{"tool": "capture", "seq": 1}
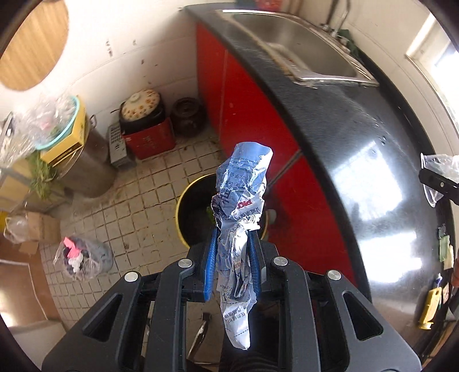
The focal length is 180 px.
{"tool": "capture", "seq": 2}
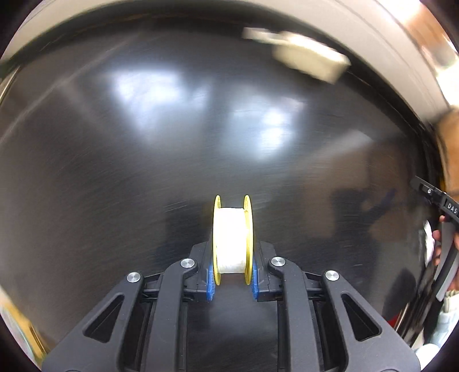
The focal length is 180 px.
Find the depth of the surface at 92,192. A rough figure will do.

120 millimetres

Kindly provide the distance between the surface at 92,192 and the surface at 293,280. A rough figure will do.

160 millimetres

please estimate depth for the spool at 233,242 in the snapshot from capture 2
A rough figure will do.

92 millimetres

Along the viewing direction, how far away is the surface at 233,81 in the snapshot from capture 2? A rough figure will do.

166 millimetres

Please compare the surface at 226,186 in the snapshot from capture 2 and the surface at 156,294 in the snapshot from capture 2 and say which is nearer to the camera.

the surface at 156,294 in the snapshot from capture 2

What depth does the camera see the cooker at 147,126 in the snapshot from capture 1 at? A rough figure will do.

760 millimetres

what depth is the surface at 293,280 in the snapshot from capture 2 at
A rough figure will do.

64 millimetres

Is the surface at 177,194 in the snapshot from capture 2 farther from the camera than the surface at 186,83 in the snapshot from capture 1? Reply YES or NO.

NO

